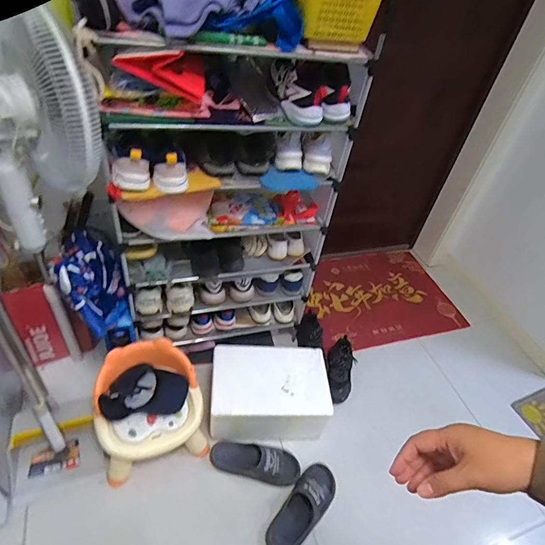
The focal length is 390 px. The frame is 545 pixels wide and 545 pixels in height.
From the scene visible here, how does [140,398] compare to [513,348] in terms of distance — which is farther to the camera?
[513,348]

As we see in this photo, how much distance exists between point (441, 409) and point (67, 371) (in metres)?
1.442

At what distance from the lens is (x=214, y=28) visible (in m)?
0.782

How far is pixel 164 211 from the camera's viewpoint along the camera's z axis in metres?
1.099

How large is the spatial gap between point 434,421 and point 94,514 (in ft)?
3.896

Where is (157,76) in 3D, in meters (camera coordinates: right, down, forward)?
(-0.242, -0.414, 0.818)

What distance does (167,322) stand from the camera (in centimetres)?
143.8

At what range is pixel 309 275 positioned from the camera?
4.821 ft

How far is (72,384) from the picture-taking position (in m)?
1.488

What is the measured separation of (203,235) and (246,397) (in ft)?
1.844

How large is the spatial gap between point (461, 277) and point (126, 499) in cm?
185.9

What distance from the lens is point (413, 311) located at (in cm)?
195.0

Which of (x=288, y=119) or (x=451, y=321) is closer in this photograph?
(x=288, y=119)

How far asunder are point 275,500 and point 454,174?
5.702 ft

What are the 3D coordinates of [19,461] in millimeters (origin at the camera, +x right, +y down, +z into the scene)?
(-777, 579, 1191)

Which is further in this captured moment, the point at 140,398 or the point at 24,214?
the point at 140,398

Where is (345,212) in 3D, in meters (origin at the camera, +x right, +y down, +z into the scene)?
(0.449, -0.369, 2.391)

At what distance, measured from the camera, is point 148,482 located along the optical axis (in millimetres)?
1233

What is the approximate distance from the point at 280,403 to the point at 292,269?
46.9cm

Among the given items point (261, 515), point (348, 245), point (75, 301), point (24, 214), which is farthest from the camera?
point (348, 245)

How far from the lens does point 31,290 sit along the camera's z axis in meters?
1.266

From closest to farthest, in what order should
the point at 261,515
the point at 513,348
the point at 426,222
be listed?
the point at 261,515 → the point at 513,348 → the point at 426,222

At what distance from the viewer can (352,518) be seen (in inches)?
47.82
